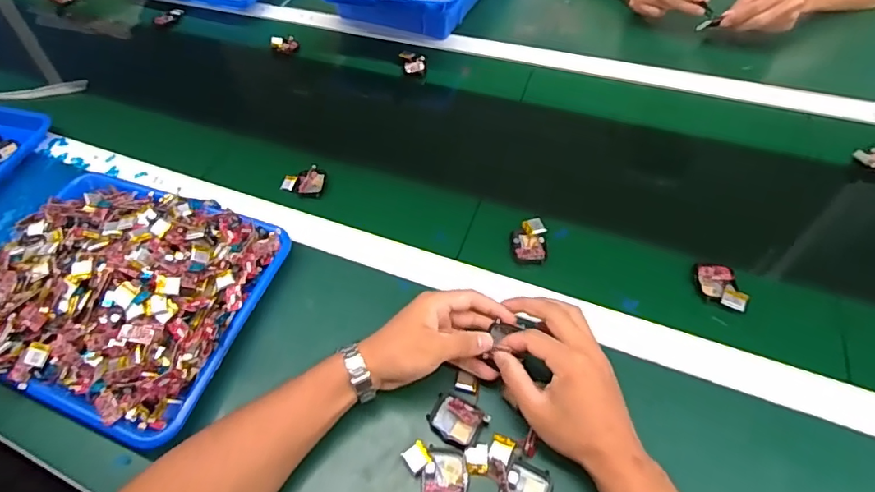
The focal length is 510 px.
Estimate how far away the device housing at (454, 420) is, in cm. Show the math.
Edges: (428, 414), (476, 442)
True size ≈ 4.9 cm
Size in pixels = √((476 - 428)² + (442 - 414)²) = 56 px
Depth = focal length × true size / size in pixels = 510 × 4.9 / 56 = 44.6 cm
